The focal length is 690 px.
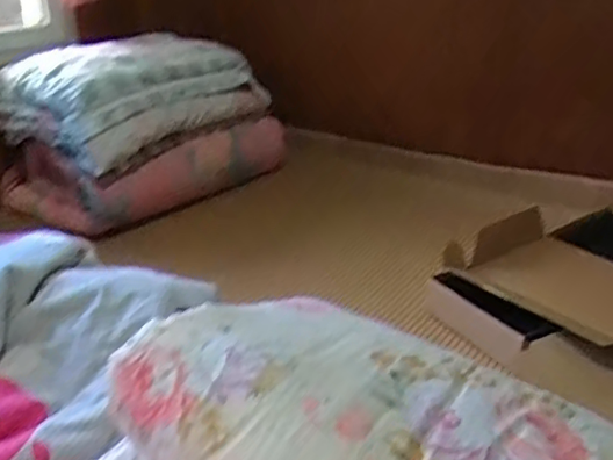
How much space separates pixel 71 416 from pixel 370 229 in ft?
3.543

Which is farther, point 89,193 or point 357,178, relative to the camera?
point 357,178

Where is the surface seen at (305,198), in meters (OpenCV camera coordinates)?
(-0.001, -0.090, 1.952)

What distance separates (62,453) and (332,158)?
1.121m

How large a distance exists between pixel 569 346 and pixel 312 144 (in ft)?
3.047

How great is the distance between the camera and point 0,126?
1634 millimetres

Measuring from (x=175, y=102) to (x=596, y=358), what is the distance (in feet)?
3.543

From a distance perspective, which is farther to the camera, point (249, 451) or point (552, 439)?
point (552, 439)

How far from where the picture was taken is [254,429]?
61.5 cm

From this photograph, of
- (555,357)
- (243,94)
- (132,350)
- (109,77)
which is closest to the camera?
(132,350)

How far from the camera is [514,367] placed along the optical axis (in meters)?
1.213

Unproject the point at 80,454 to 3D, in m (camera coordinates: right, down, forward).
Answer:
(-0.291, 0.289, 0.897)

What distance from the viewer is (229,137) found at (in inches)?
71.08

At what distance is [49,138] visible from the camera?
1.588m

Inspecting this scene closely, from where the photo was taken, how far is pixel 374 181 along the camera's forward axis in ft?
5.848

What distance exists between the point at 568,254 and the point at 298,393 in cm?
90.4

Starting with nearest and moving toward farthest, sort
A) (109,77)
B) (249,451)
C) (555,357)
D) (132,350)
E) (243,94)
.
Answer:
(249,451)
(132,350)
(555,357)
(109,77)
(243,94)

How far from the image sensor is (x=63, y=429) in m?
0.910

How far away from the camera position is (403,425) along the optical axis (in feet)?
2.149

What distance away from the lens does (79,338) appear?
1034 millimetres

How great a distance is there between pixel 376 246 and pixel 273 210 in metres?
0.340

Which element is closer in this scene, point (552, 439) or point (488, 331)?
point (552, 439)

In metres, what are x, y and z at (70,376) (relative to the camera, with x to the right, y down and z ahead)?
(-0.341, 0.212, 1.005)
